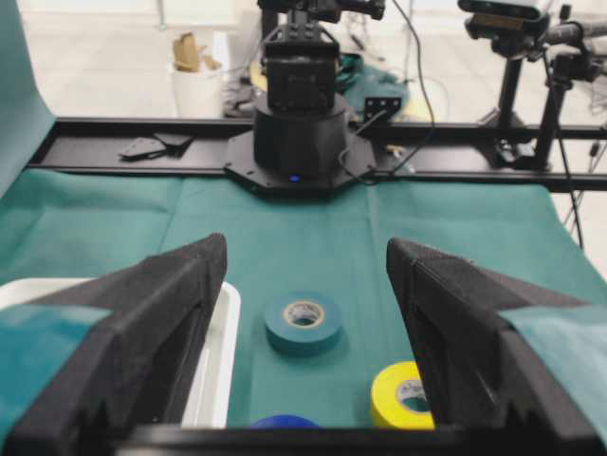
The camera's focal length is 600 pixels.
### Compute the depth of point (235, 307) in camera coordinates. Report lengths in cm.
51.7

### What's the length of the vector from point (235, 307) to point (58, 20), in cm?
430.9

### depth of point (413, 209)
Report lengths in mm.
773

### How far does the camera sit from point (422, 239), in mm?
710

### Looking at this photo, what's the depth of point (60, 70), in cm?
330.6

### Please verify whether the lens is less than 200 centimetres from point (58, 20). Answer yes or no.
No.

